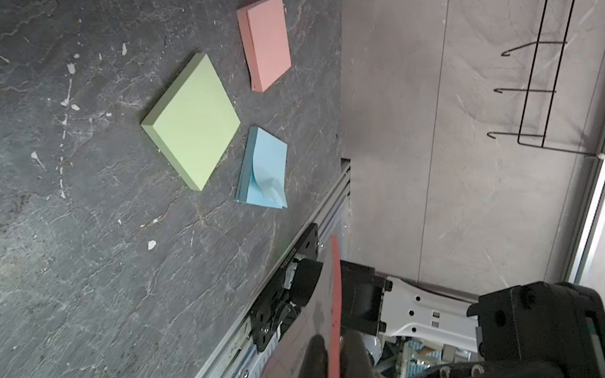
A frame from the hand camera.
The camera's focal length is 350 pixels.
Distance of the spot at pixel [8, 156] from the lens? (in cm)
Around 19 centimeters
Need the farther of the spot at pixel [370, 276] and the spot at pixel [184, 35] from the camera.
The spot at pixel [370, 276]
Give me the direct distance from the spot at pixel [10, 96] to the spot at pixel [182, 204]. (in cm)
Around 14 centimeters
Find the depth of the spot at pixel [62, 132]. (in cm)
Around 21 centimeters
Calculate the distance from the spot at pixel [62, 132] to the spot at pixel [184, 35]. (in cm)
Around 11 centimeters
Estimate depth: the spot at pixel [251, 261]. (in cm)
Around 43 centimeters
